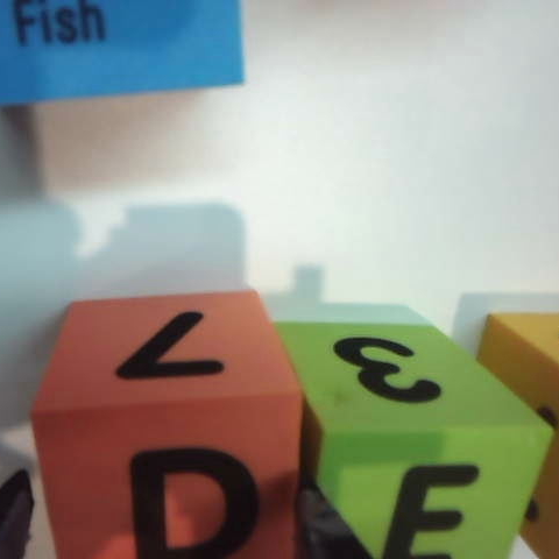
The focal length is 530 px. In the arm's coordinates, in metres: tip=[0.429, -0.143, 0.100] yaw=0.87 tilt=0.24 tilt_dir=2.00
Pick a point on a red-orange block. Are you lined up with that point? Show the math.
Red-orange block: at (169, 432)
Spot straight below the gripper: (161, 473)
Offset right in the image: about 0.001 m
Offset up in the image: about 0.009 m
Image right, in the arm's axes = (cos(yaw), sin(yaw)) = (cos(0.87), sin(0.87)) = (0.645, 0.764)
Image up, in the arm's axes = (-sin(yaw), cos(yaw)) = (-0.764, 0.645)
Move = offset right * image right + offset up * image up = 0.001 * (0.645, 0.764) + 0.009 * (-0.764, 0.645) = (-0.006, 0.007) m
Goal = tip + move = (0.429, -0.143) + (-0.006, 0.007) = (0.423, -0.136) m
Distance to move = sqrt((-0.006)^2 + 0.007^2) = 0.009 m
Lined up (within 0.02 m)? 0.009 < 0.02, so yes
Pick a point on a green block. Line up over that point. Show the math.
Green block: at (412, 432)
Spot straight below the gripper: (161, 473)
Offset right in the image: about 0.049 m
Offset up in the image: about 0.005 m
Image right, in the arm's axes = (cos(yaw), sin(yaw)) = (cos(0.87), sin(0.87)) = (0.645, 0.764)
Image up, in the arm's axes = (-sin(yaw), cos(yaw)) = (-0.764, 0.645)
Move = offset right * image right + offset up * image up = 0.049 * (0.645, 0.764) + 0.005 * (-0.764, 0.645) = (0.028, 0.041) m
Goal = tip + move = (0.429, -0.143) + (0.028, 0.041) = (0.457, -0.102) m
Distance to move = sqrt(0.028^2 + 0.041^2) = 0.050 m
Lined up before the move (within 0.02 m)? 0.050 >= 0.02, so no
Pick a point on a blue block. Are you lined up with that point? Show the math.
Blue block: at (58, 47)
Spot straight below the gripper: (161, 473)
Offset right in the image: about -0.014 m
Offset up in the image: about 0.073 m
Image right, in the arm's axes = (cos(yaw), sin(yaw)) = (cos(0.87), sin(0.87)) = (0.645, 0.764)
Image up, in the arm's axes = (-sin(yaw), cos(yaw)) = (-0.764, 0.645)
Move = offset right * image right + offset up * image up = -0.014 * (0.645, 0.764) + 0.073 * (-0.764, 0.645) = (-0.065, 0.036) m
Goal = tip + move = (0.429, -0.143) + (-0.065, 0.036) = (0.364, -0.107) m
Distance to move = sqrt((-0.065)^2 + 0.036^2) = 0.074 m
Lined up (within 0.02 m)? 0.074 >= 0.02, so no
